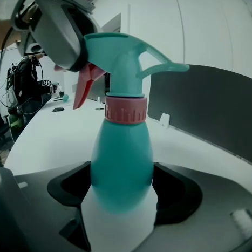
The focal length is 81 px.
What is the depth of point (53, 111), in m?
0.512
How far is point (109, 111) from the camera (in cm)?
7.2
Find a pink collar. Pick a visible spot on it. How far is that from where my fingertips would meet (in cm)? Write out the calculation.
Where the fingertips would meet: at (117, 158), depth: about 10.7 cm
Pink collar: at (125, 109), depth: about 6.7 cm
Forward = object depth - fingertip depth = 6.7 - 10.7 = -4.0 cm
Right of the fingertips: about 0.9 cm
Down from the fingertips: about -6.2 cm
Distance = sqrt(forward^2 + right^2 + down^2) = sqrt((-4.0)^2 + 0.9^2 + (-6.2)^2) = 7.4 cm
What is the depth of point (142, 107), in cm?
7.0
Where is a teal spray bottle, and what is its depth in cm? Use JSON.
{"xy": [122, 159], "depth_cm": 6.8}
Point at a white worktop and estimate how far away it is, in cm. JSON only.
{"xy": [56, 132], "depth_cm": 26.7}
